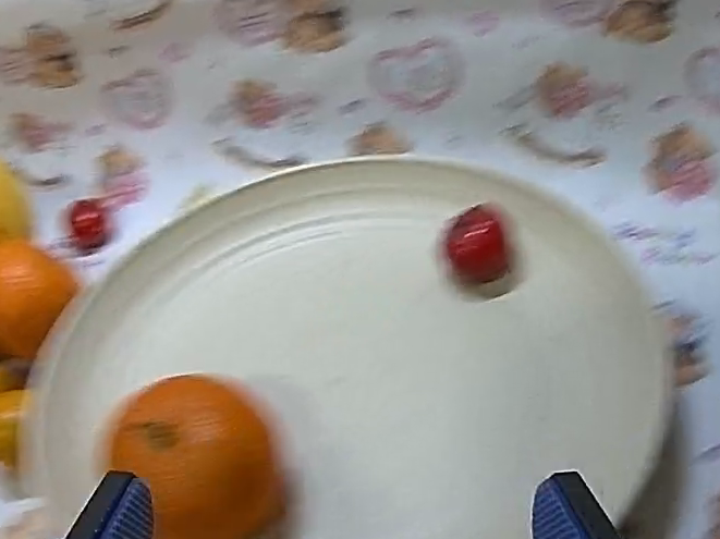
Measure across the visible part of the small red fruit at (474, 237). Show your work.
Physical span ≈ 2.7 cm
Edge pixels: (469, 208), (483, 284)
Span in the image = √((483 - 469)² + (284 - 208)²) = 77 px
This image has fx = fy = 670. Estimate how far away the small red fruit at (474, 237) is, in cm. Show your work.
Depth = focal length × physical span / span in the image = 670 × 2.7 / 77 = 23.5 cm
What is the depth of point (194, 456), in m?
0.160
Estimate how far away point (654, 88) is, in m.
0.242
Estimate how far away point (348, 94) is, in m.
0.277
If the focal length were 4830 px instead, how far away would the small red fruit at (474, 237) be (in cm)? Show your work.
Depth = focal length × physical span / span in the image = 4830 × 2.7 / 77 = 169.4 cm
